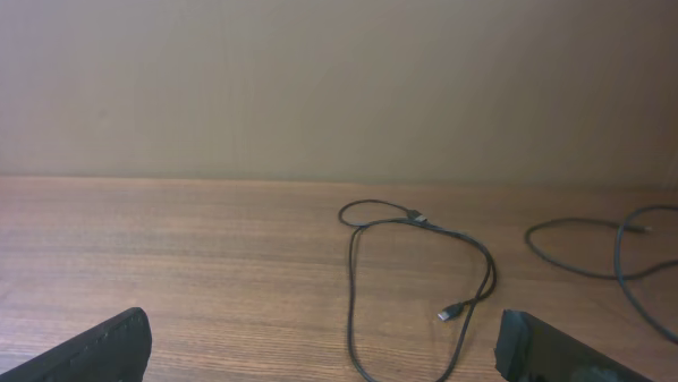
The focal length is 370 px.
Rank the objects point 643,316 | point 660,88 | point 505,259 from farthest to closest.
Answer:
point 660,88 > point 505,259 > point 643,316

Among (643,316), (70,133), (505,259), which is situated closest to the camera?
(643,316)

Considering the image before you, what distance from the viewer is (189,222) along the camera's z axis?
0.512 m

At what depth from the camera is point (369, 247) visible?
0.454 metres

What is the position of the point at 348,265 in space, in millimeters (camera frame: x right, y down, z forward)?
(11, 85, 421)

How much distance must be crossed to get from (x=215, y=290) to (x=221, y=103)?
1.111ft

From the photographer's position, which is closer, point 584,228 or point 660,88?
point 584,228

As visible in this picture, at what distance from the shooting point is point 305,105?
59.5 cm

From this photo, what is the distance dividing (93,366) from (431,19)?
56.7 cm

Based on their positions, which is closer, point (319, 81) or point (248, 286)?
point (248, 286)

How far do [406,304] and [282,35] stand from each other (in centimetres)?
42.1

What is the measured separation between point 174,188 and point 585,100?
0.667m

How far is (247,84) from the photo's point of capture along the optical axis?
1.922 feet

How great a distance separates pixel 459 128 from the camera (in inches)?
23.34

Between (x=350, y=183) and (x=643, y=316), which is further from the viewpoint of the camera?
(x=350, y=183)

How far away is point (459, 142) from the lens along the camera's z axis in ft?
1.975

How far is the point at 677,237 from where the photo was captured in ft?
1.539

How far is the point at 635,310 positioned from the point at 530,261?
101mm

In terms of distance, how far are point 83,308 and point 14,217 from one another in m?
0.296

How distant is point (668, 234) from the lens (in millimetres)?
477

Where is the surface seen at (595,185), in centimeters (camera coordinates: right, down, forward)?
(42.2, -0.9, 61.1)

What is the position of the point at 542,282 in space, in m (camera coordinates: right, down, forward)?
(0.216, 0.097, 0.393)

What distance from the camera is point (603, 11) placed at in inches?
20.00
